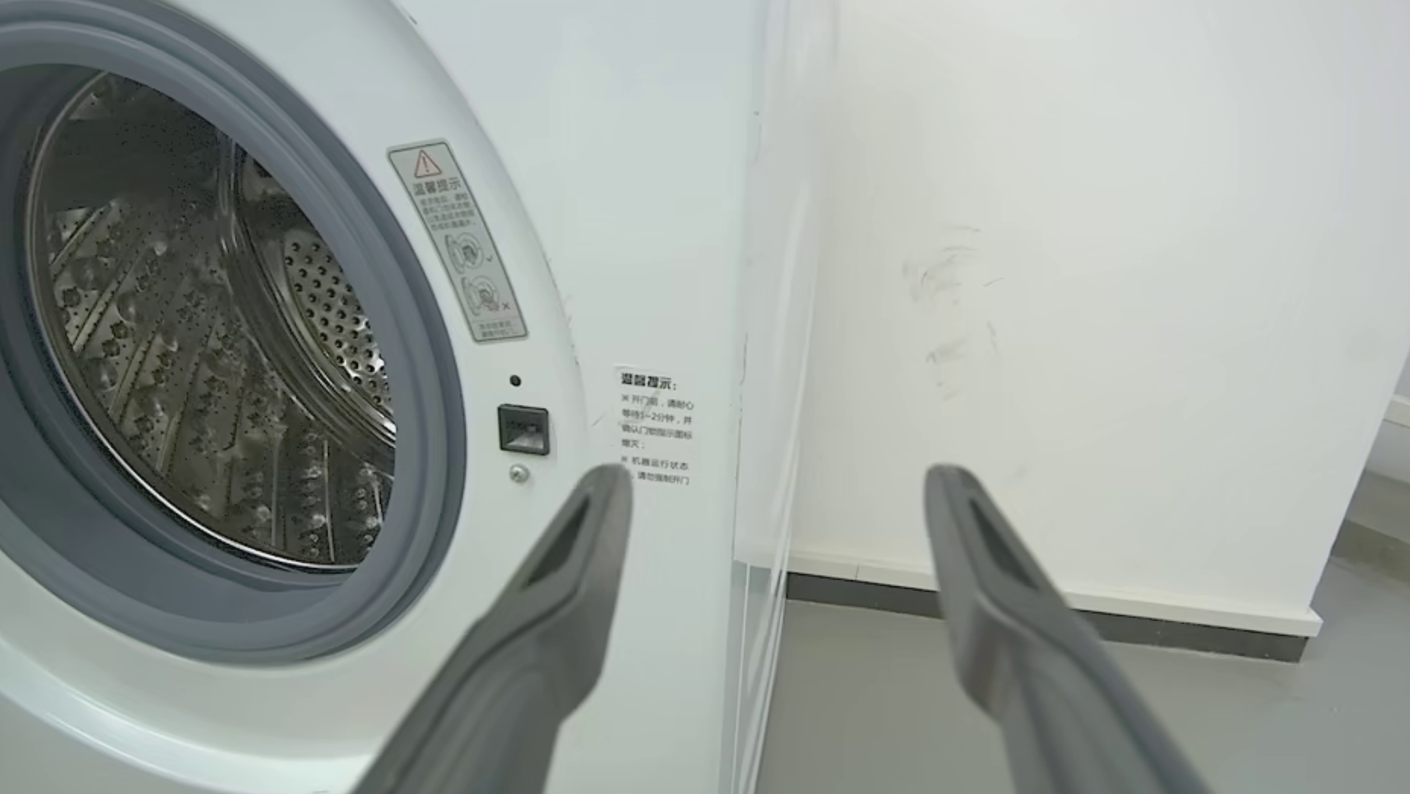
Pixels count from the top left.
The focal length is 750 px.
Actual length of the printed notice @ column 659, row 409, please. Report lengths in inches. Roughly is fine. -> roughly 2 inches
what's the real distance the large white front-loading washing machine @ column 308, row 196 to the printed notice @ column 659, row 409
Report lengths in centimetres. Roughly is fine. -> roughly 17 centimetres
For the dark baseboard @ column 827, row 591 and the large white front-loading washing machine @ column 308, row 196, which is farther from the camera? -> the dark baseboard
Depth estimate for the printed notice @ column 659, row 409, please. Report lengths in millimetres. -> roughly 302 millimetres
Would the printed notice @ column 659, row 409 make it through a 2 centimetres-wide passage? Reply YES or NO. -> NO
